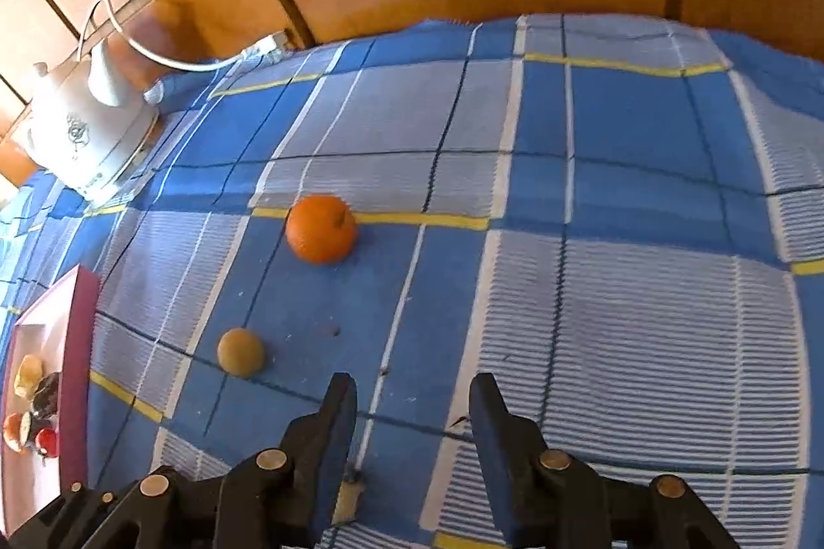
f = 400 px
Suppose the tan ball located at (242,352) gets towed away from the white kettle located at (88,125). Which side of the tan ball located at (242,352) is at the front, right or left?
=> Right.
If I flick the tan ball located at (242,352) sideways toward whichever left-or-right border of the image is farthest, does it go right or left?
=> Right.
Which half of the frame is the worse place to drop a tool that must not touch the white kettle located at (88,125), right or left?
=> Left.
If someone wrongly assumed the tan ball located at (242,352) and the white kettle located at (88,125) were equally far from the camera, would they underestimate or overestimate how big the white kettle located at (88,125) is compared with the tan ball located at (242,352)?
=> Underestimate.
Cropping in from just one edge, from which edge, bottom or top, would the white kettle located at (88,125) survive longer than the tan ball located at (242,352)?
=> Bottom.
